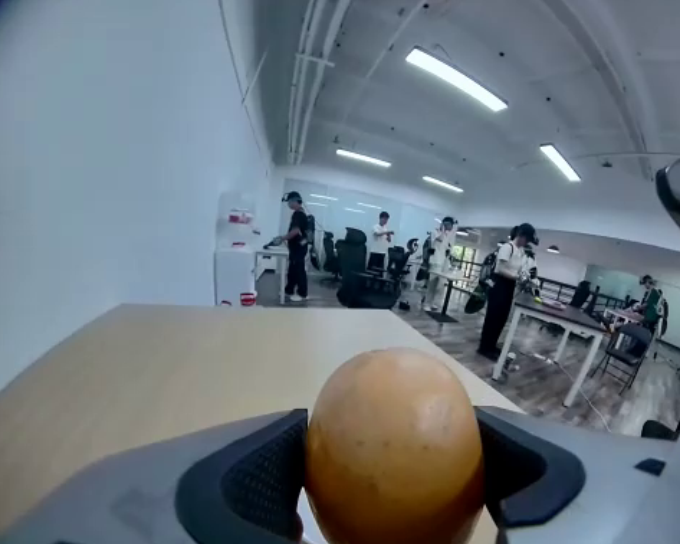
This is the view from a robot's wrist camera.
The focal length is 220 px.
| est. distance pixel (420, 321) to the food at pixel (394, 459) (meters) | 2.95 |
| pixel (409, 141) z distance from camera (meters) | 4.46 |
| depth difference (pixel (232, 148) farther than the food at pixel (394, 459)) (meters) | 1.62 |
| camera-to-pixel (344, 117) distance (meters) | 3.95 |
